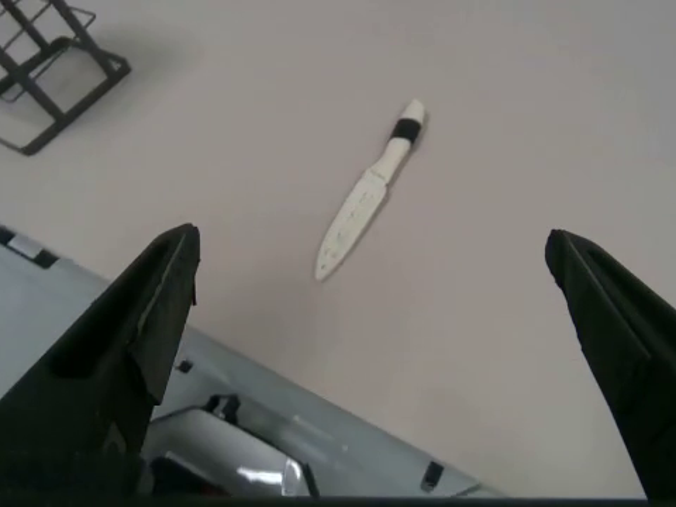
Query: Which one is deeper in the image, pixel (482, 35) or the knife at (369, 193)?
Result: Pixel (482, 35)
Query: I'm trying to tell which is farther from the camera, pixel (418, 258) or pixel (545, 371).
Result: Pixel (418, 258)
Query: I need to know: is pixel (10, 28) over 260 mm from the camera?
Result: Yes
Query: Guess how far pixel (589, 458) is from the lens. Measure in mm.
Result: 290 mm
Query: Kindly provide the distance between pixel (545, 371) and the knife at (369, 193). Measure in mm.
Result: 200 mm
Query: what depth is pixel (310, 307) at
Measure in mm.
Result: 368 mm
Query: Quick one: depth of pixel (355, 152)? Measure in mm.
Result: 441 mm
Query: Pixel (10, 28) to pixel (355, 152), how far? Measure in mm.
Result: 480 mm
